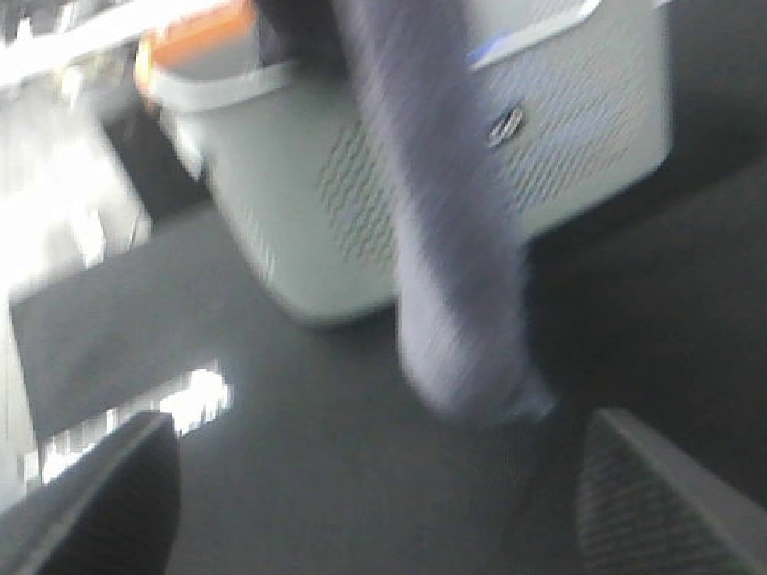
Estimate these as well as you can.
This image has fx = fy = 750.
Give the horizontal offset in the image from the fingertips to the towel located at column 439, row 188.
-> right 1.8 centimetres
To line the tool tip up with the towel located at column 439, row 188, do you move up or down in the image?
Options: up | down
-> up
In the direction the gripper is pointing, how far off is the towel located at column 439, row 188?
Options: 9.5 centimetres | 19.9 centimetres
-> 9.5 centimetres
